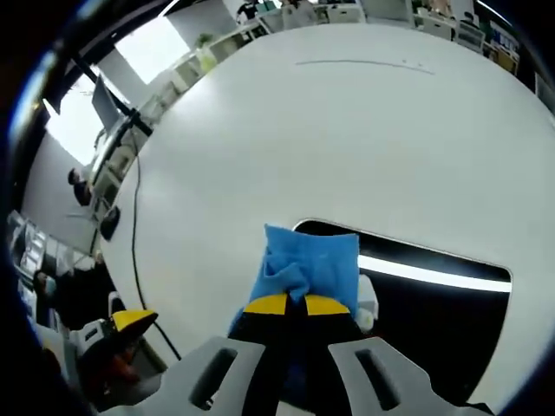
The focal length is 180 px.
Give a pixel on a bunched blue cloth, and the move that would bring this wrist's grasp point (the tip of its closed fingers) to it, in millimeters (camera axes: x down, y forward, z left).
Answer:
[310, 264], offset (-22, -16, -4)

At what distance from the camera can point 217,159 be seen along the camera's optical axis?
231mm

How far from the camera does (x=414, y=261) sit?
0.108 m

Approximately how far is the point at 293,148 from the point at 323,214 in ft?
0.282

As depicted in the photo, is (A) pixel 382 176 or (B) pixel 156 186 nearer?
(A) pixel 382 176

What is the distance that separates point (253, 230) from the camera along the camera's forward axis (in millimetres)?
168

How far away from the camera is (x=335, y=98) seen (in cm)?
21.1

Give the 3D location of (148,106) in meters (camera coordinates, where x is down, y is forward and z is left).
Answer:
(-2.414, 2.719, 3.128)

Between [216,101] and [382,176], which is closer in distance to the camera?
[382,176]

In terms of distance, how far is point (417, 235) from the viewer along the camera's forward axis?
11.9cm

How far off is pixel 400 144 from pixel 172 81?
4820mm

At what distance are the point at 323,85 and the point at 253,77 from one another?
19.3cm

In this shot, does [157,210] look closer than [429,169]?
No

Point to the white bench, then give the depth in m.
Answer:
(347, 147), 0.172 m

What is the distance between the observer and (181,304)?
0.161m

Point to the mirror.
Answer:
[408, 303]

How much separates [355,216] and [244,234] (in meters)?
0.102

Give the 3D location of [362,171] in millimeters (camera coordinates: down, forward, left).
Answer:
(-38, 157, -70)

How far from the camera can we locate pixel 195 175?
0.769 ft

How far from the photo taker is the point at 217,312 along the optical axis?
14.6 centimetres
